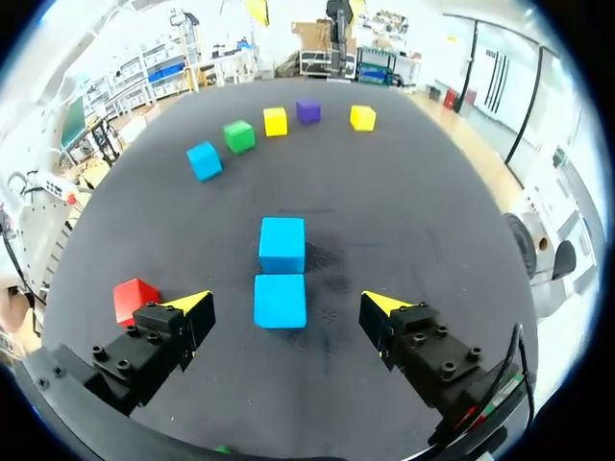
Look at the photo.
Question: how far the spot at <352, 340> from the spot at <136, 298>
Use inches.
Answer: 6.1

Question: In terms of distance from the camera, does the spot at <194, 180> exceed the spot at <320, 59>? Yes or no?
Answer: no

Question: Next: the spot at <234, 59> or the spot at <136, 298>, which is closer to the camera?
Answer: spot at <136, 298>

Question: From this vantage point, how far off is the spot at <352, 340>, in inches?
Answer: 4.7

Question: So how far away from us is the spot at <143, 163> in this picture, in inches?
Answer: 10.1

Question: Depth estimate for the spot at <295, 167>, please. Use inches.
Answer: 9.0

